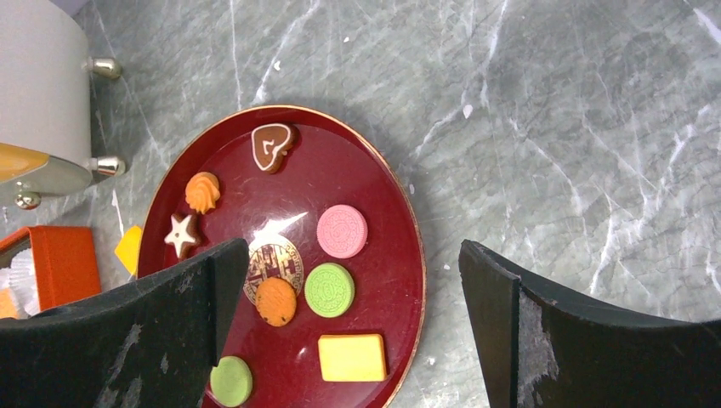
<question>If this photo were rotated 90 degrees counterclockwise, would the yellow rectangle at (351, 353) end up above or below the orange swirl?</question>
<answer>Above.</answer>
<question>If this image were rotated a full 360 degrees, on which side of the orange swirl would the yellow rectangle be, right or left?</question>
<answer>Right.</answer>
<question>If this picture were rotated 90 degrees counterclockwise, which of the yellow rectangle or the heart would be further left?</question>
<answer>The heart.</answer>
